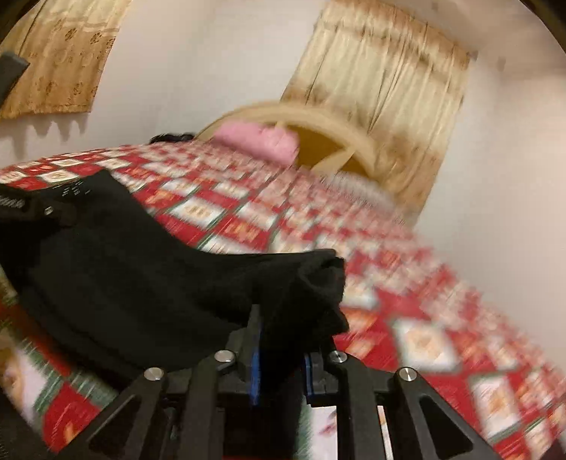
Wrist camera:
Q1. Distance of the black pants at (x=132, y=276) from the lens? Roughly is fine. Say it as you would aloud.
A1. Fifteen centimetres.

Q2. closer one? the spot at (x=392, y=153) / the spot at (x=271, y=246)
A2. The spot at (x=271, y=246).

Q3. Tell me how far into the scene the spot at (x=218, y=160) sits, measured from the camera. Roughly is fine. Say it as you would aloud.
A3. One hundred centimetres.

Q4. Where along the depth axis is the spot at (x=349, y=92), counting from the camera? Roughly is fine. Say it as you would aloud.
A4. One hundred sixty-five centimetres.

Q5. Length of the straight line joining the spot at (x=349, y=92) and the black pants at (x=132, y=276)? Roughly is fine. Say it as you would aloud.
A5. Two hundred three centimetres.

